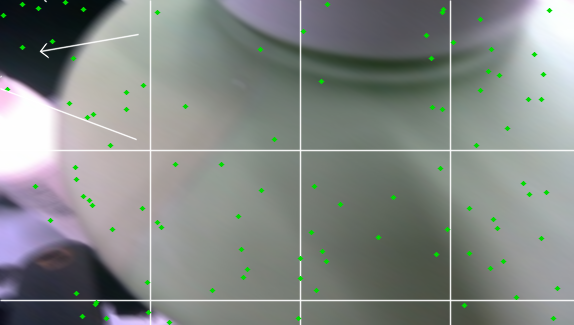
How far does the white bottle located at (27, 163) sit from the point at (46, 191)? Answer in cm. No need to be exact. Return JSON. {"value_cm": 2}
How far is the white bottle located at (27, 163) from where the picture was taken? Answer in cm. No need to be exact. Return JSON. {"value_cm": 17}
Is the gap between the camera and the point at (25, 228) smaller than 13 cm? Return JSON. {"value": false}
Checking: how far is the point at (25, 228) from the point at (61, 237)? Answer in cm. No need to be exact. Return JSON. {"value_cm": 4}
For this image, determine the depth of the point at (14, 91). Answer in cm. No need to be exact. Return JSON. {"value_cm": 17}
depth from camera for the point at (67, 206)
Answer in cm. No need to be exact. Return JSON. {"value_cm": 19}
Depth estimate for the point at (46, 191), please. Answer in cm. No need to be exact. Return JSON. {"value_cm": 18}
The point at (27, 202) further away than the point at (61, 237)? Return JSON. {"value": false}
